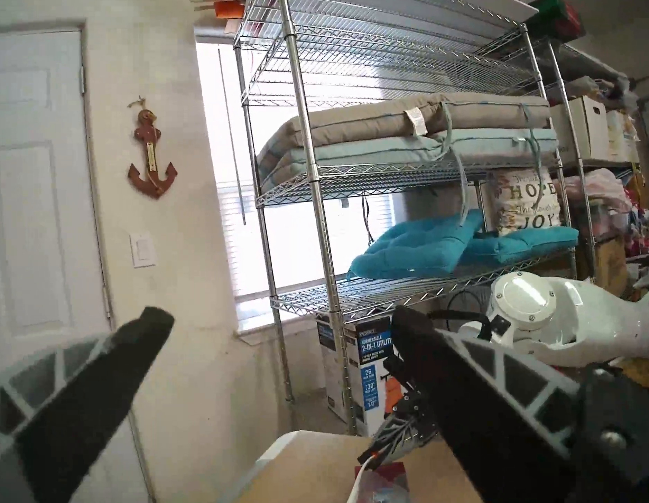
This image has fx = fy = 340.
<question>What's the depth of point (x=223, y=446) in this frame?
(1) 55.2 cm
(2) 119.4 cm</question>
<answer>2</answer>
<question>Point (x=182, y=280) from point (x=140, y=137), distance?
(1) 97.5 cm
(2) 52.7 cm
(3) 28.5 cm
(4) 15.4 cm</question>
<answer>2</answer>
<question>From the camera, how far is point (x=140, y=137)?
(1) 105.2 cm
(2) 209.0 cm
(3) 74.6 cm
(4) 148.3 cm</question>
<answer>1</answer>
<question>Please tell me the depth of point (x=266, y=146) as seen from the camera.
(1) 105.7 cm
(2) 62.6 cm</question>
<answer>1</answer>
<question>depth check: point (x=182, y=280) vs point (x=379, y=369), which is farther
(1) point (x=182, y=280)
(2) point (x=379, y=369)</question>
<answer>1</answer>
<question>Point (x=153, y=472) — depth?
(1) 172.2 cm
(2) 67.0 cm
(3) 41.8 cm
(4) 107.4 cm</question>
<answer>4</answer>
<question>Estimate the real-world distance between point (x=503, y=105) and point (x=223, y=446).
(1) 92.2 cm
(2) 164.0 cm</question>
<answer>2</answer>
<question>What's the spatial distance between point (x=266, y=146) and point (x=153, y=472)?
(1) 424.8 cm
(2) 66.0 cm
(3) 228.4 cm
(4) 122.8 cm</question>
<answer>4</answer>
